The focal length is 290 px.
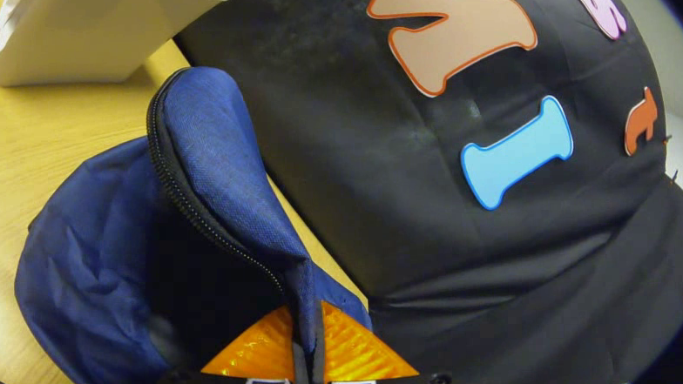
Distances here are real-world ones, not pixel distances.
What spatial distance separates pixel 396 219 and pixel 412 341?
0.469 metres

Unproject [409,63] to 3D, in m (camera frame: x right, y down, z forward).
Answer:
(0.116, -0.235, 0.398)

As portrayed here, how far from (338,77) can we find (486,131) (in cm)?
28.5

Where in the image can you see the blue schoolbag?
[208,160]

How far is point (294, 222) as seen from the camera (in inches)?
19.90

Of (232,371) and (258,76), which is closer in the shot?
(232,371)

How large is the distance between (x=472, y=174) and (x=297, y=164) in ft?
1.069

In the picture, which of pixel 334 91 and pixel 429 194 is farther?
pixel 429 194

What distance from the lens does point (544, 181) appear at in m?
0.490

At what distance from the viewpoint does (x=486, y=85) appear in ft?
1.348

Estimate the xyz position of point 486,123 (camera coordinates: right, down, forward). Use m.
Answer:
(0.265, -0.137, 0.442)

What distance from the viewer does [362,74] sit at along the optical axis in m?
0.412

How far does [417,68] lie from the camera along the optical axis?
40.2 cm

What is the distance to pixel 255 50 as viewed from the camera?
0.397 metres

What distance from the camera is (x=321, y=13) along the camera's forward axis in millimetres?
363

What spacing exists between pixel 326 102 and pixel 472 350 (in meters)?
0.785

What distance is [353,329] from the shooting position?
0.105 m

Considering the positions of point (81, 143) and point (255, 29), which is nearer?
point (81, 143)
